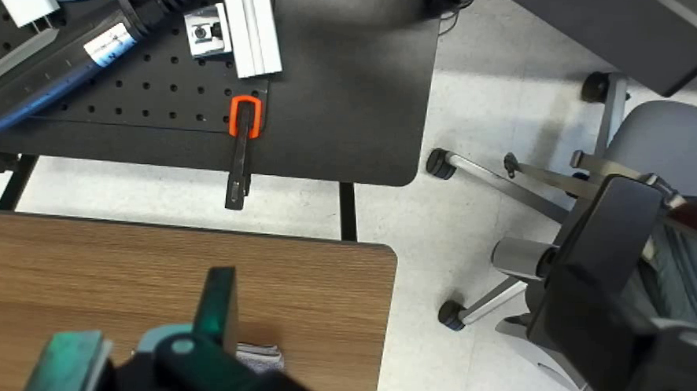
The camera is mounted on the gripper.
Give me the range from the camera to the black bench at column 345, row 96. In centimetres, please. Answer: around 63.3 centimetres
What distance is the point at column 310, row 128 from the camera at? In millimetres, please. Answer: around 636 millimetres
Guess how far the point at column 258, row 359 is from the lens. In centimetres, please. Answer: around 66.2 centimetres
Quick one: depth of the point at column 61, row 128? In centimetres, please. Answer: around 60.7 centimetres
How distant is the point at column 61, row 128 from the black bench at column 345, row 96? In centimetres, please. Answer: around 31.0 centimetres
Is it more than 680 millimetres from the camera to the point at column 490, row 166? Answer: yes
